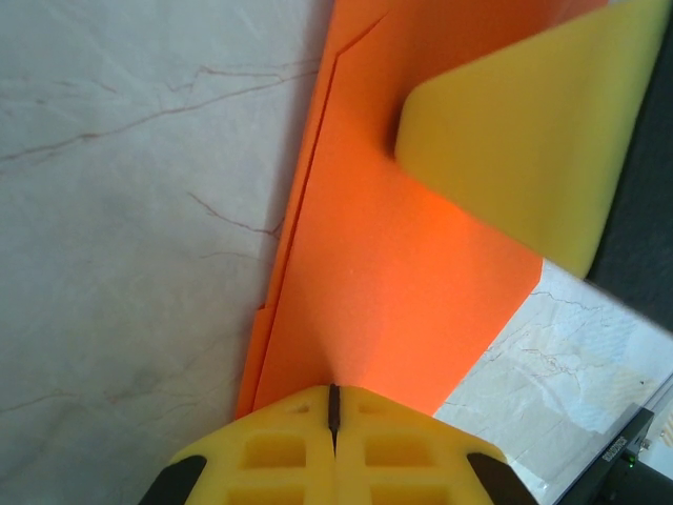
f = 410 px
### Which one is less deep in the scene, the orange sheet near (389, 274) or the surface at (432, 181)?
The surface at (432, 181)

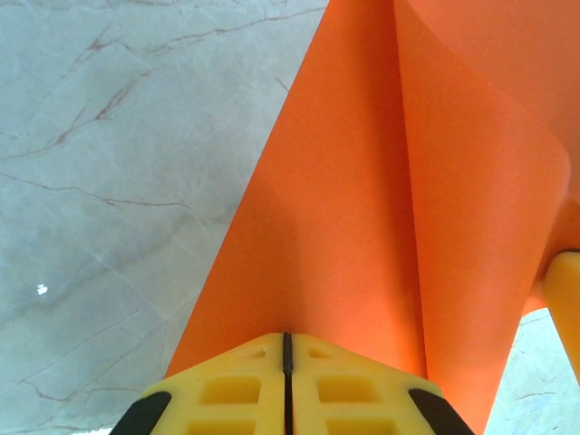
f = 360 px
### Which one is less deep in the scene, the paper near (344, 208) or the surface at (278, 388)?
The surface at (278, 388)

